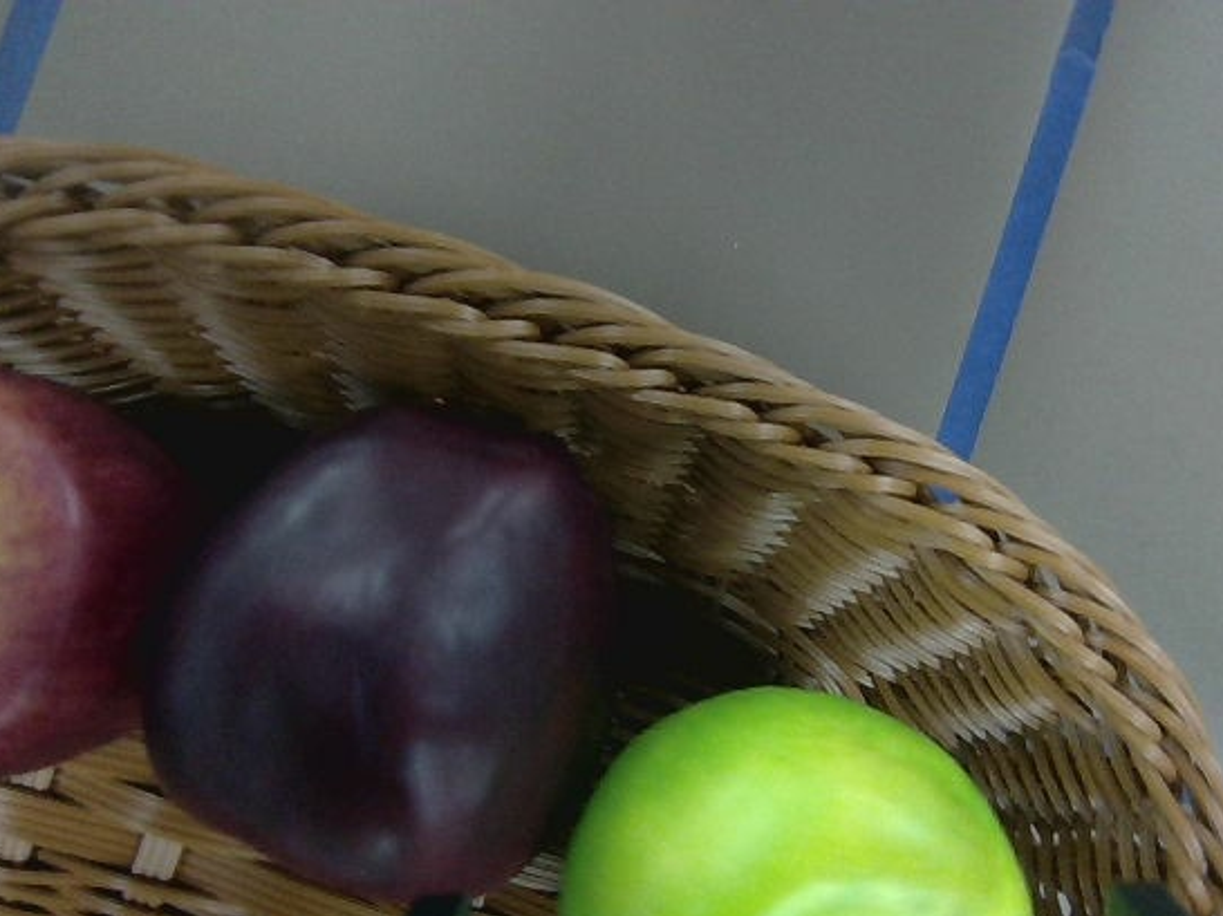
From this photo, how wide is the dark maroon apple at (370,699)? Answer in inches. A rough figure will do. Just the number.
3
